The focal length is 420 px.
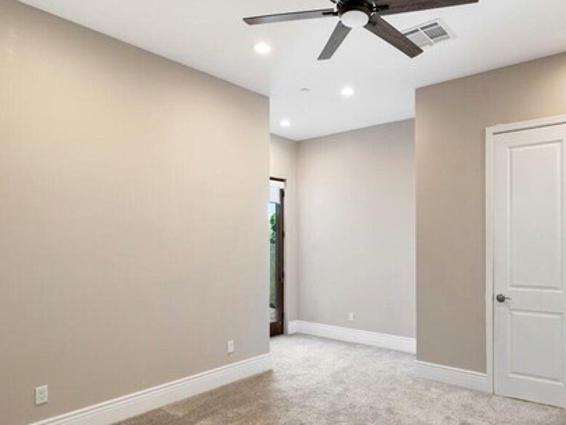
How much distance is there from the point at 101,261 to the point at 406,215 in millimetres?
3622

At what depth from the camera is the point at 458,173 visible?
13.1ft

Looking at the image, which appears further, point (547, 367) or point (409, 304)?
point (409, 304)

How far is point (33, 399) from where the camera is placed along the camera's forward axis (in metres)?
3.04

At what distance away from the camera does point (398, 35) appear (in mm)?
2450

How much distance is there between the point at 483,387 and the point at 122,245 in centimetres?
340

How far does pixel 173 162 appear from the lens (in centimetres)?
392

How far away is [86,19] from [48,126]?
83 centimetres

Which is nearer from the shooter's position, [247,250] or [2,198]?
[2,198]

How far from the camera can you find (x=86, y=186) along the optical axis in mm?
3374

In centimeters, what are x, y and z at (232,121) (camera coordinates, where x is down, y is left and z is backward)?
(-93, 49, -445)

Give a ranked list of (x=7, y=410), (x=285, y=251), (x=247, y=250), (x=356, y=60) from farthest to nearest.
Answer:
(x=285, y=251) > (x=247, y=250) > (x=356, y=60) > (x=7, y=410)

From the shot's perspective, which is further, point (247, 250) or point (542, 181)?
point (247, 250)

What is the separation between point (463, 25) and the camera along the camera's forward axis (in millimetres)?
3031

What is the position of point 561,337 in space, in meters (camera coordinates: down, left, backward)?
(1.05, -2.33, -3.27)

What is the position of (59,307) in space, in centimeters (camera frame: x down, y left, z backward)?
(68, 157, -319)

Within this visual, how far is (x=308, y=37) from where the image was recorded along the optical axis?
3343 millimetres

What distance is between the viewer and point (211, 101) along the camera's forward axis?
426 centimetres

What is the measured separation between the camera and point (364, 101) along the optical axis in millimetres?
4820

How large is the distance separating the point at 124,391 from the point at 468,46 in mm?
3941

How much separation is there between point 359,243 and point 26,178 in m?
4.02

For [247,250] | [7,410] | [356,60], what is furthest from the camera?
[247,250]

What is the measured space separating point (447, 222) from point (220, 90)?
8.54ft
